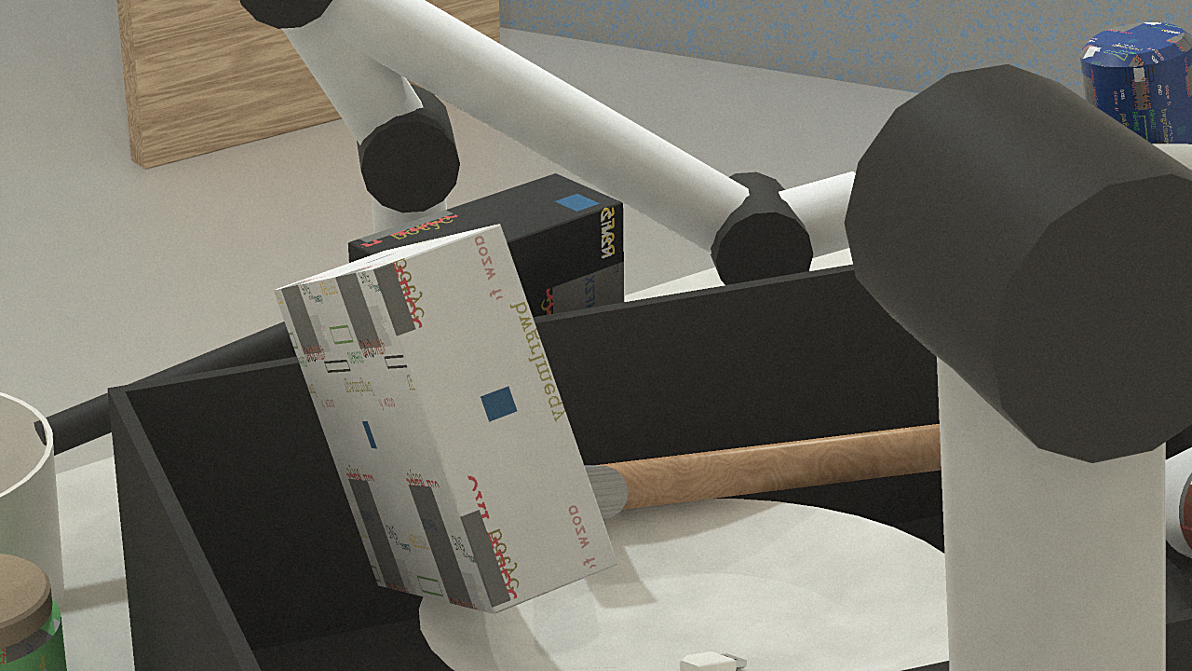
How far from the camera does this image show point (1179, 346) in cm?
85.4

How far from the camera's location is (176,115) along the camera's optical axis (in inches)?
166.24

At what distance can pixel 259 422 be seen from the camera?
1.501 metres

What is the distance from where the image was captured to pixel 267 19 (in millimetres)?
1680

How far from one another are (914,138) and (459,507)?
396 mm

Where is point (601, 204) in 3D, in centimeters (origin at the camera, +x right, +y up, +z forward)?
(0.3, 7.2, 158.9)

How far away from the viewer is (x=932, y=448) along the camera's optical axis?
4.985 ft

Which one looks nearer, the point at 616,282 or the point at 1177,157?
the point at 1177,157

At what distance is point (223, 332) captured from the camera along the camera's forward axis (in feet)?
12.197

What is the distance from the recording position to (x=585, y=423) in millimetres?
1571

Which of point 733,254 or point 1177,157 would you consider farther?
point 733,254

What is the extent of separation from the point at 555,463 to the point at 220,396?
305mm

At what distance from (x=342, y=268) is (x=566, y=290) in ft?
0.758

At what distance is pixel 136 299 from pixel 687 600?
2.480m

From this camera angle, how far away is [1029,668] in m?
0.916

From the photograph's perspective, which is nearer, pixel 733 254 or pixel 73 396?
pixel 733 254

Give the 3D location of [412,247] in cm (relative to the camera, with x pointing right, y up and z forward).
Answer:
(-8.6, 4.1, 133.6)
